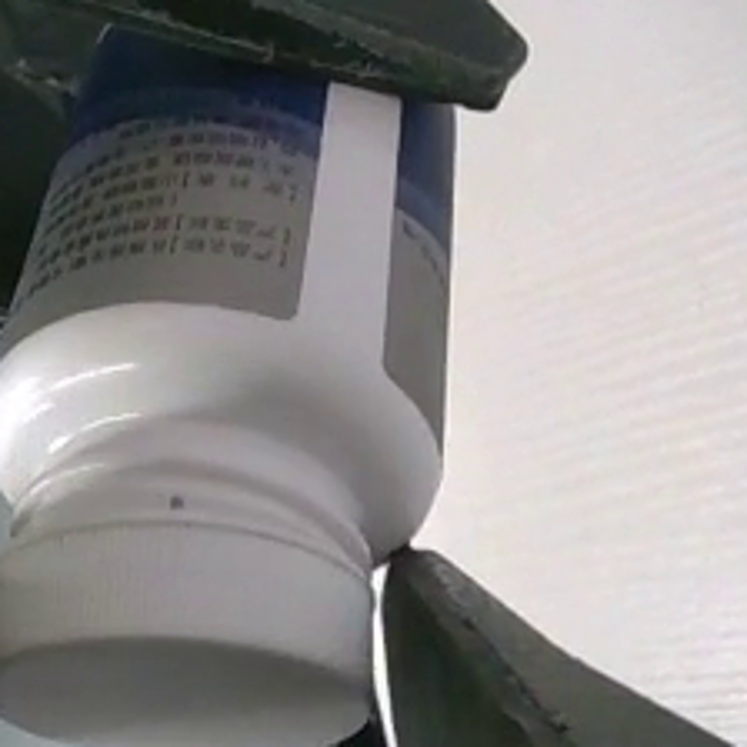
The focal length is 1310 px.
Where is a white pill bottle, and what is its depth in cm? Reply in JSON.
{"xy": [218, 385], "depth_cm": 12.4}
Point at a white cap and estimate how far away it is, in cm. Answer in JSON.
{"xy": [141, 641], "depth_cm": 11.4}
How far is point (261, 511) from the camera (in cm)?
12.1
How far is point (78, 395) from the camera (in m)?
0.13
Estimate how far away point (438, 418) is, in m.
0.14
